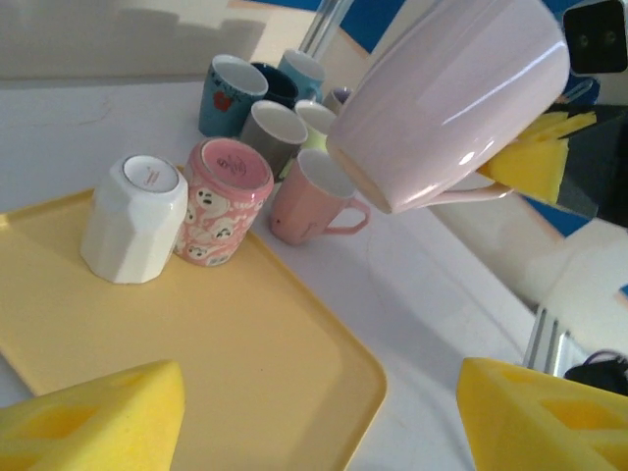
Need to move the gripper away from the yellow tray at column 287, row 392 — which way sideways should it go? right
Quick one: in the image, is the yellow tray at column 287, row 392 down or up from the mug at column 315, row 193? down
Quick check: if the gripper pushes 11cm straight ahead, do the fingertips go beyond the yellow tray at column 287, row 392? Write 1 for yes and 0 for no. 0
